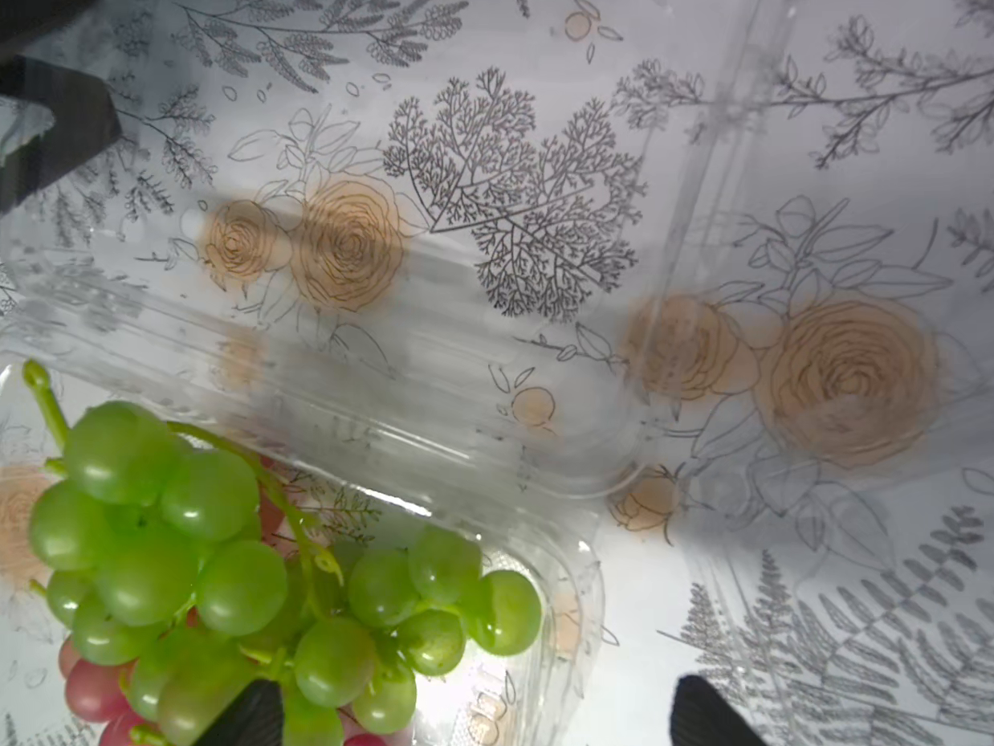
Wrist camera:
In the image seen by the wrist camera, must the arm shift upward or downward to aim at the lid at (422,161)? up
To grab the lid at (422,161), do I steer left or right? left
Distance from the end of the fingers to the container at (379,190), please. around 139 mm
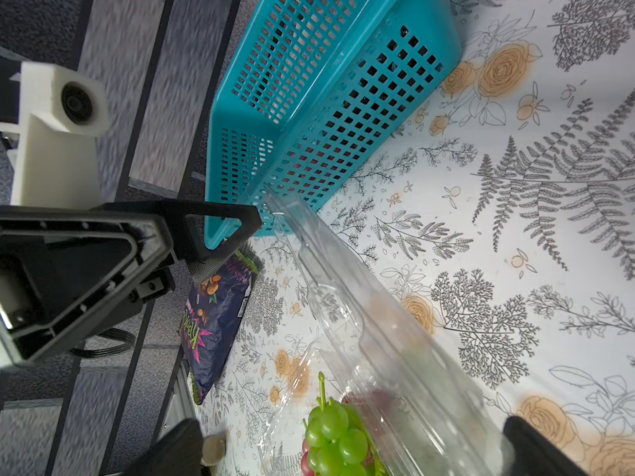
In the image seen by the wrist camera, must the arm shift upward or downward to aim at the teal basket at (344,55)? up
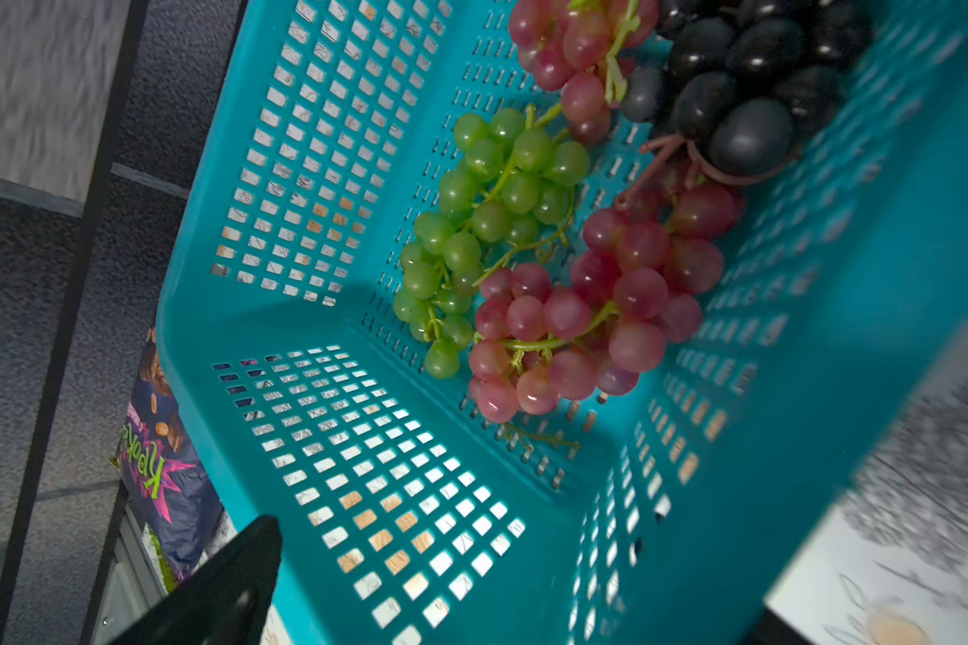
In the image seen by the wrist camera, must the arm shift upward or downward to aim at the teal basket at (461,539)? down
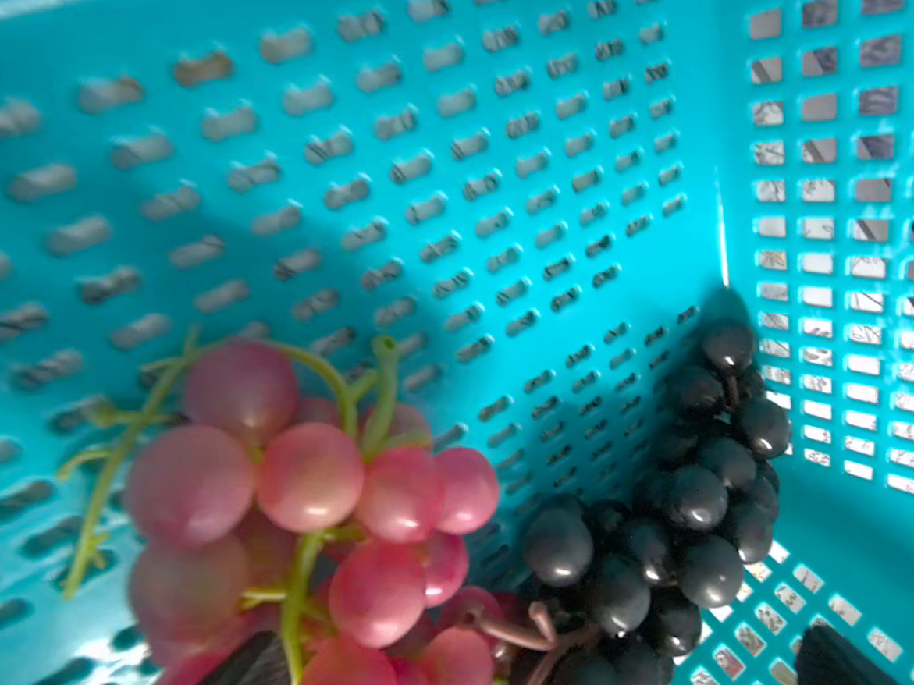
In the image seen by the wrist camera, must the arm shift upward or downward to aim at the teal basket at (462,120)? up
